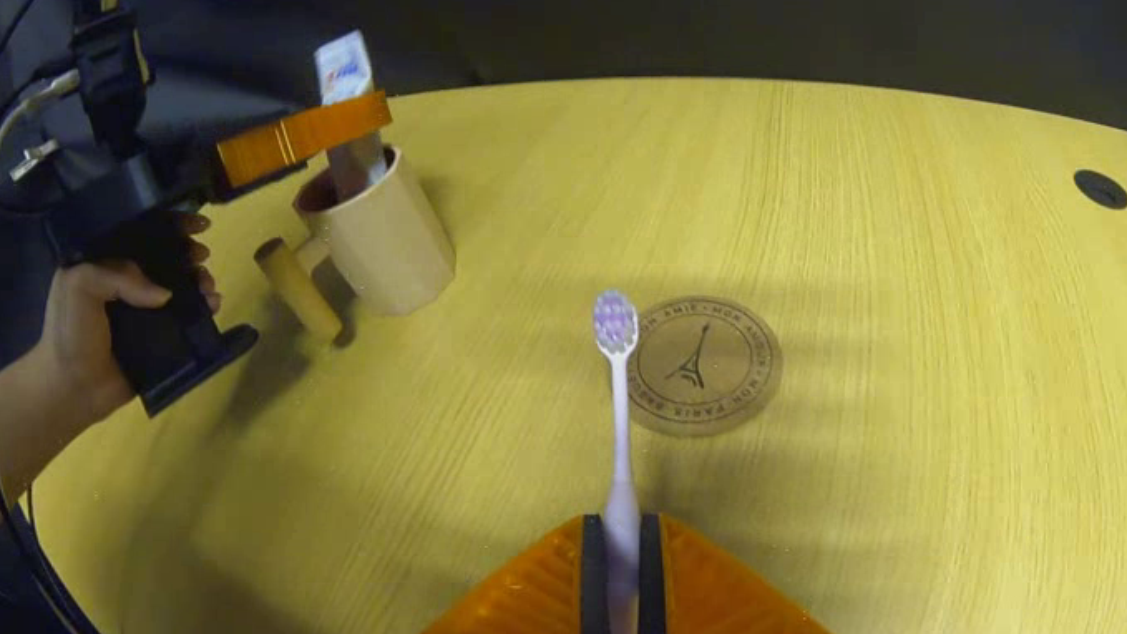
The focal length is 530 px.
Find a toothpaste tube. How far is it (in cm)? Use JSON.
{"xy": [344, 68], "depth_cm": 27.2}
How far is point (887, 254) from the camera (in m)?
0.30
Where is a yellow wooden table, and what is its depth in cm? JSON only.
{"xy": [946, 427], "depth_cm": 20.9}
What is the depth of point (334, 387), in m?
0.31
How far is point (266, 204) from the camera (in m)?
0.50
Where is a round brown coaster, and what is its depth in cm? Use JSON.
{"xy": [706, 364], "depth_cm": 26.7}
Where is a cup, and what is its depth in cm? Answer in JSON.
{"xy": [399, 244], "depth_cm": 31.0}
